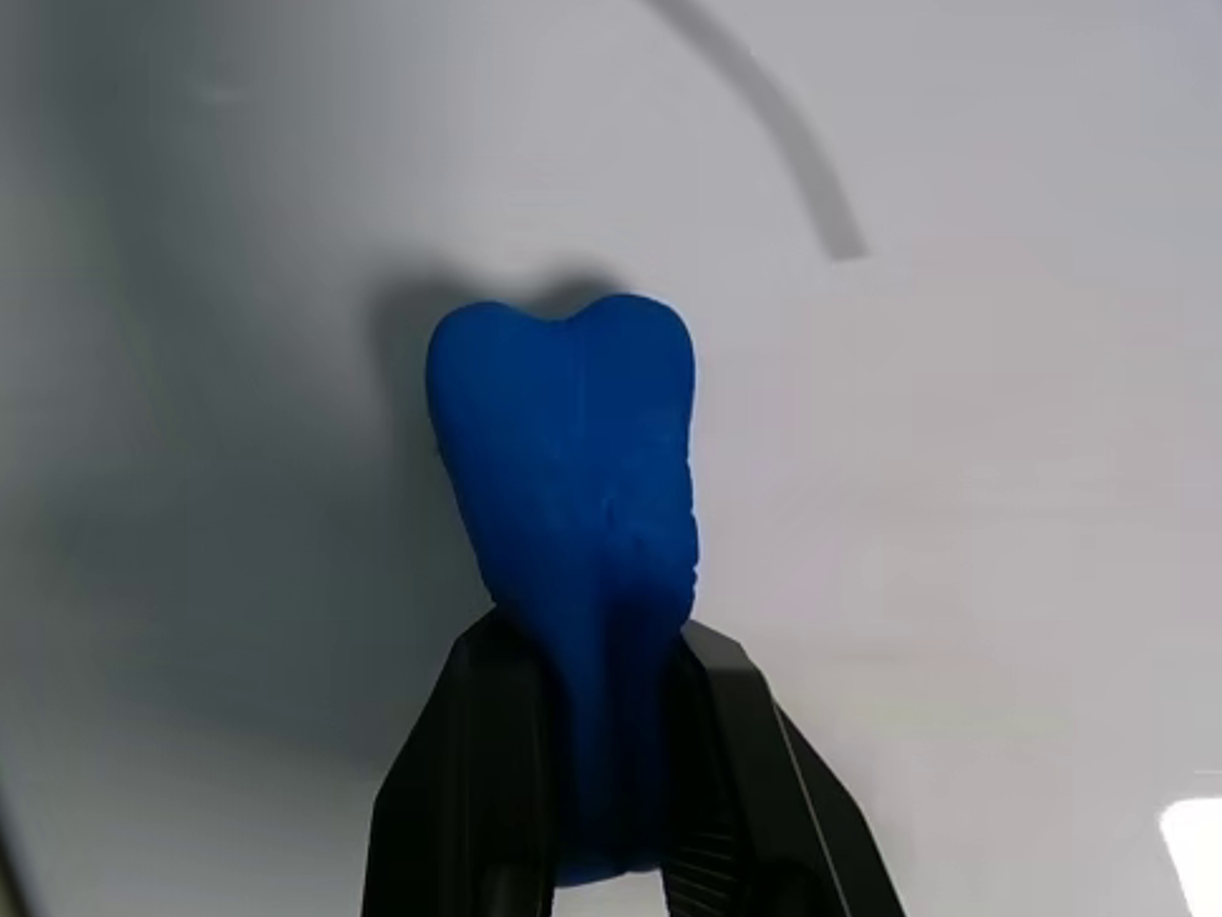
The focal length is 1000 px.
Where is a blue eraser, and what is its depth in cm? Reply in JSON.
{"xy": [558, 414], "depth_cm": 12.0}
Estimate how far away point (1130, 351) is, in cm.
15.4
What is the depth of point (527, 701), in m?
0.105
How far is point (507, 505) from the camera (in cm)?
11.8
